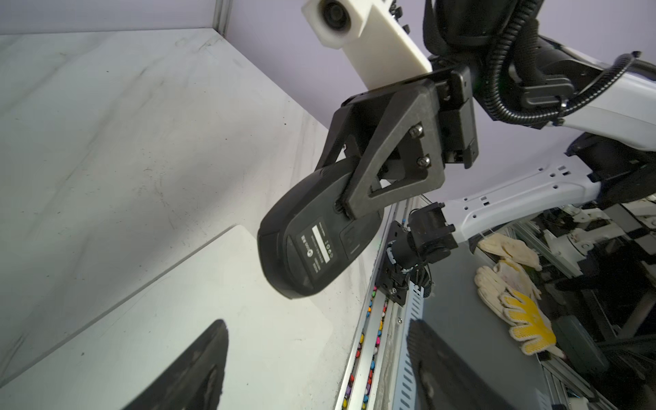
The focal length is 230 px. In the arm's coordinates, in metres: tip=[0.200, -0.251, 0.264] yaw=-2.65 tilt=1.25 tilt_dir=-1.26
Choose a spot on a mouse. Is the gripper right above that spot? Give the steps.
Mouse: pixel (312, 245)
Spot straight below the gripper: (218, 392)
Offset right in the picture ~ -0.004 m
Offset up in the picture ~ 0.039 m
Picture right, in the arm's axes = (cos(yaw), sin(yaw)) = (cos(-2.65), sin(-2.65)) = (-0.882, -0.472)
Picture up, in the arm's axes = (-sin(yaw), cos(yaw)) = (0.472, -0.882)
Move = offset right * picture right + offset up * picture up = -0.004 * (-0.882, -0.472) + 0.039 * (0.472, -0.882) = (0.022, -0.033) m
Target = tip + move = (0.200, -0.251) + (0.022, -0.033) = (0.222, -0.284) m
Distance to move = sqrt(0.022**2 + (-0.033)**2) = 0.040 m
Lined up (within 0.02 m)? 0.040 >= 0.02, so no
